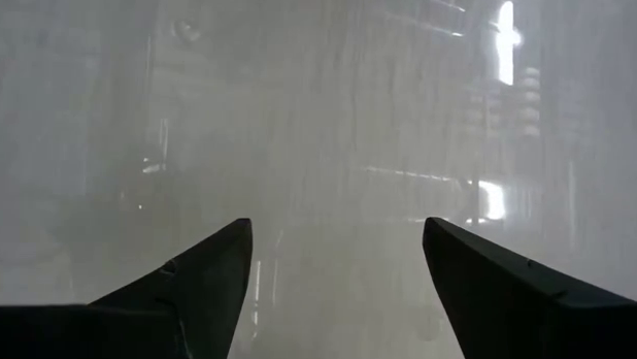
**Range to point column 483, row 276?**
0.078 meters

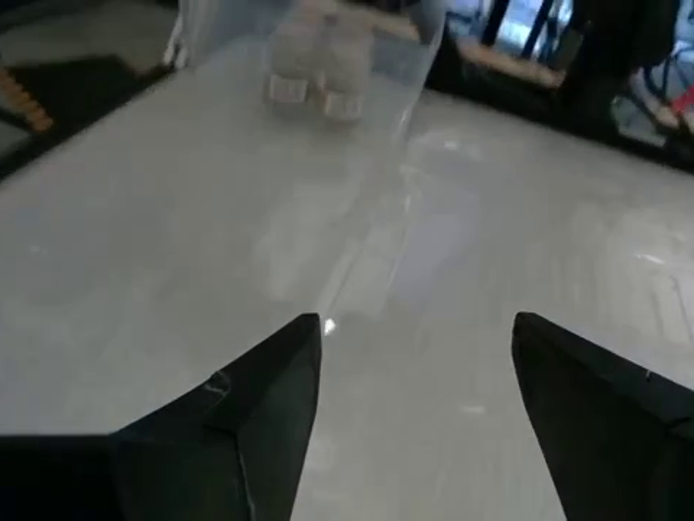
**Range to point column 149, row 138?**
0.334 meters

